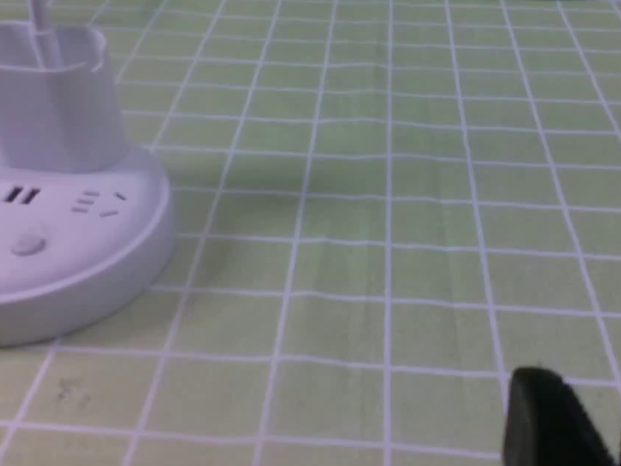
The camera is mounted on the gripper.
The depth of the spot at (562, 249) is 33.9 cm.
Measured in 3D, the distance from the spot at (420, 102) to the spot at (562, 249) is 16.0 cm.
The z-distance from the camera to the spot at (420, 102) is 45.4 cm.
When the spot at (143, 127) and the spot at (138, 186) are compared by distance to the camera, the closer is the spot at (138, 186).
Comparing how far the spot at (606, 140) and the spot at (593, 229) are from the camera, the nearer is the spot at (593, 229).
